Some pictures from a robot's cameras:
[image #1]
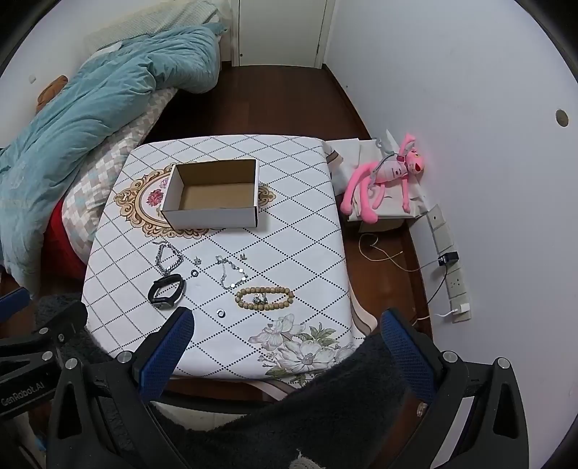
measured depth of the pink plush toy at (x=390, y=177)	820 millimetres.
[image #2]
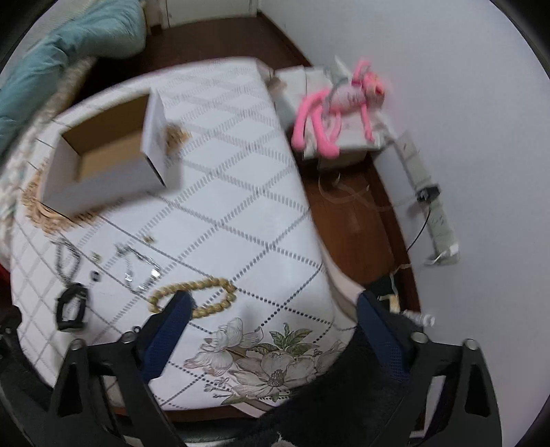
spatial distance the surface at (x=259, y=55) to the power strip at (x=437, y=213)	1328 millimetres.
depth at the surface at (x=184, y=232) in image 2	228 millimetres.
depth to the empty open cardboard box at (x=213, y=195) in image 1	459 millimetres.
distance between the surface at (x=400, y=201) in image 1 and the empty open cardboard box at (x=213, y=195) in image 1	732 millimetres.
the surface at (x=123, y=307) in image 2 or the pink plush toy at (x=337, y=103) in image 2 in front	The surface at (x=123, y=307) in image 2.
